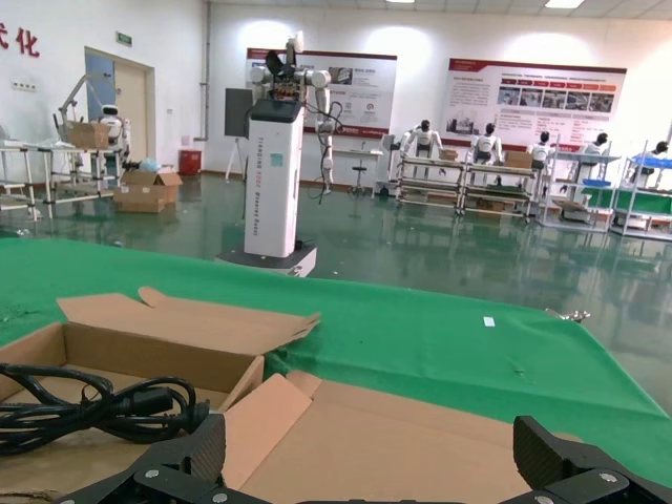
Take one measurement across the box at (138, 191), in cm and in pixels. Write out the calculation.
Actual span ≈ 73.0 cm
Edge pixels: (115, 190), (177, 194)
Span in pixels = sqrt((177 - 115)^2 + (194 - 190)^2) = 62 px
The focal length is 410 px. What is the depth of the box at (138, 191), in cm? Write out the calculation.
Depth = focal length * actual span / span in pixels = 410 * 73.0 / 62 = 482.7 cm
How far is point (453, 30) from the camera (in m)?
5.978
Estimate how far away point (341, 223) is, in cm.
480.1
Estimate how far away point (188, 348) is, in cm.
46.2
